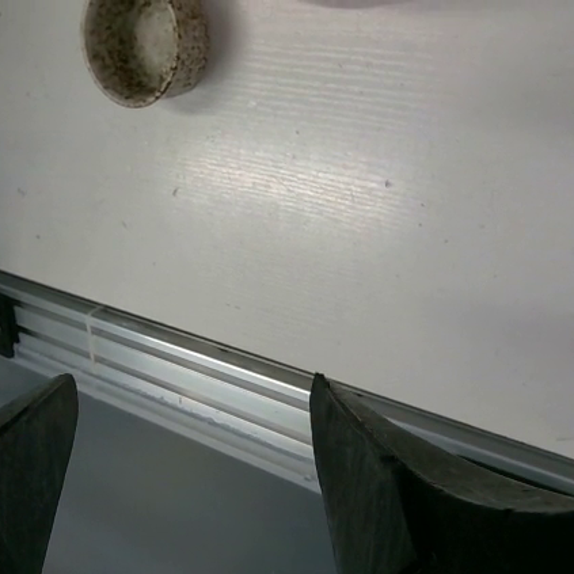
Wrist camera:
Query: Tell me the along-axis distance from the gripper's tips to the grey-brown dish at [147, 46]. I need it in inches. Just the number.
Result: 10.5
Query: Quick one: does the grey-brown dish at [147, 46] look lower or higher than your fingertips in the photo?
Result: higher
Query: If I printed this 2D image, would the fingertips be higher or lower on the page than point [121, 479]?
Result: higher
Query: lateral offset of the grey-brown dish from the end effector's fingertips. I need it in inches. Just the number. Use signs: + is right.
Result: -1.4
